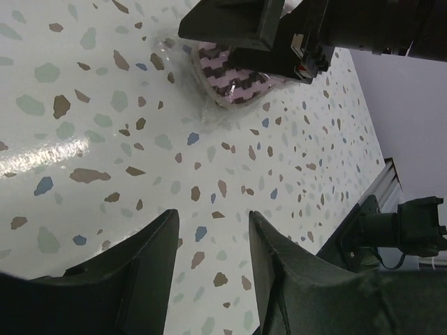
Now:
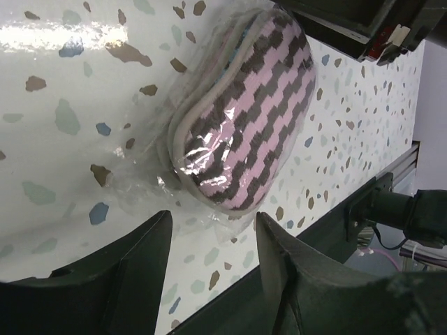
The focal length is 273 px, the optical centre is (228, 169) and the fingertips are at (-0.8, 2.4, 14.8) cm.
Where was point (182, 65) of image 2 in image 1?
[137, 169]
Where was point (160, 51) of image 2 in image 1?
[115, 165]
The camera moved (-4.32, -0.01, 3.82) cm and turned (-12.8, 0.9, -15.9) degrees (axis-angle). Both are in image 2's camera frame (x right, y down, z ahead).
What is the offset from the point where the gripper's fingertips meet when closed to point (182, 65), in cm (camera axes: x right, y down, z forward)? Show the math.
In image 1: (137, 169)
Lens distortion: small
With the camera's turn undone = (137, 169) rotated by (12.8, -0.9, 15.9) degrees = (141, 81)
Shift in x = 141 - 182 = -41 px
Pixels from centre = 141 - 228 = -87 px
Depth = (focal length * move right - pixels from centre * move ahead) / shift = (273 * (-4.32) - (-87) * 3.82) / (-41) = (-1179.36 - (-332.34)) / (-41) = -847.02 / (-41) = 20.7 cm
Right of the camera = (x - centre x) * depth / focal length = (182 - 228) * 20.7 / 273 = -3.5 cm
Down from the camera = (y - centre y) * depth / focal length = (65 - 169) * 20.7 / 273 = -7.9 cm
Offset = (right, down, depth) - fingertips = (-3.5, -7.9, 20.7) - (-0.8, 2.4, 14.8) = (-2.7, -10.3, 5.9) cm
Between the fingers? no
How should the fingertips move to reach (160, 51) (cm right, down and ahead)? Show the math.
In image 1: (115, 165)
Lens distortion: small
With the camera's turn undone = (115, 165) rotated by (12.8, -0.9, 15.9) degrees = (119, 70)
Shift in x = 119 - 160 = -41 px
Pixels from centre = 119 - 228 = -109 px
Depth = (focal length * move right - pixels from centre * move ahead) / shift = (273 * (-4.32) - (-109) * 3.82) / (-41) = (-1179.36 - (-416.38)) / (-41) = -762.98 / (-41) = 18.6 cm
Right of the camera = (x - centre x) * depth / focal length = (160 - 228) * 18.6 / 273 = -4.6 cm
Down from the camera = (y - centre y) * depth / focal length = (51 - 169) * 18.6 / 273 = -8.0 cm
Offset = (right, down, depth) - fingertips = (-4.6, -8.0, 18.6) - (-0.8, 2.4, 14.8) = (-3.8, -10.4, 3.8) cm
Between the fingers? no
